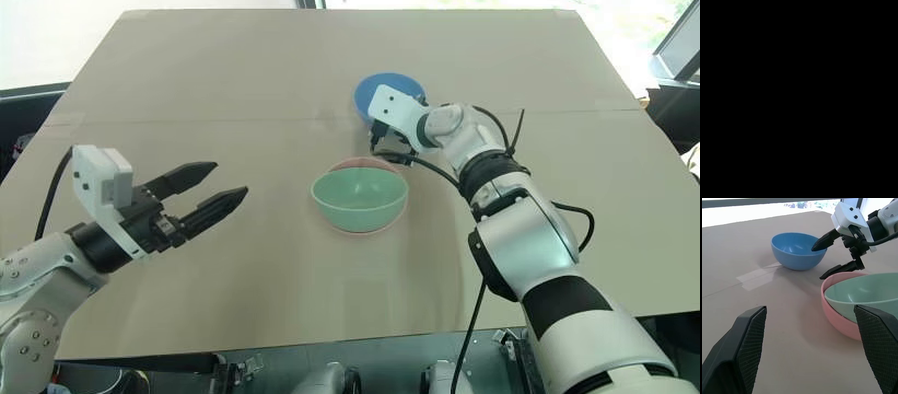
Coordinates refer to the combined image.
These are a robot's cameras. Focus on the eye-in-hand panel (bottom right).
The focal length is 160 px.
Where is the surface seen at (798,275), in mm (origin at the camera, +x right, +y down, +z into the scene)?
(-3, -48, 367)

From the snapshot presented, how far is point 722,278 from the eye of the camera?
1.110 ft

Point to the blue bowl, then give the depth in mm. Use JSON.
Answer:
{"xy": [799, 250], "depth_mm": 432}

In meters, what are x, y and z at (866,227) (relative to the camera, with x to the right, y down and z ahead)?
(0.100, -0.104, 0.244)

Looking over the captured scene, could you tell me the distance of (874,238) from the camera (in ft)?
0.93

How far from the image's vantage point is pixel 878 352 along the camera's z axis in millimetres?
75

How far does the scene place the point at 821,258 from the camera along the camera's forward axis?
36.2cm

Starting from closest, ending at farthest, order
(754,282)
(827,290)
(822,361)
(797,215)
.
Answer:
1. (822,361)
2. (827,290)
3. (754,282)
4. (797,215)

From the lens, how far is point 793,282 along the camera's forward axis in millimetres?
343

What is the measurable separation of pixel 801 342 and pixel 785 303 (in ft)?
0.28

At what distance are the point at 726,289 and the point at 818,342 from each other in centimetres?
20.5

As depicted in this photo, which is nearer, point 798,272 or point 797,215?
point 798,272

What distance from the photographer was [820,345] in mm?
227

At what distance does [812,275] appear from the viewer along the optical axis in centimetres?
37.1

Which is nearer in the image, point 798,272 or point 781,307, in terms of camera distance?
point 781,307

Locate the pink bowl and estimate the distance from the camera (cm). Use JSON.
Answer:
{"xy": [845, 321], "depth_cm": 21.1}

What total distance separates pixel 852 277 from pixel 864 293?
3.6cm

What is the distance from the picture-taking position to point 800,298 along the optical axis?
0.992 ft

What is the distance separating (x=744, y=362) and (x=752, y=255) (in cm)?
40.2

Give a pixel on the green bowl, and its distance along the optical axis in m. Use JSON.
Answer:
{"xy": [878, 296], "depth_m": 0.270}
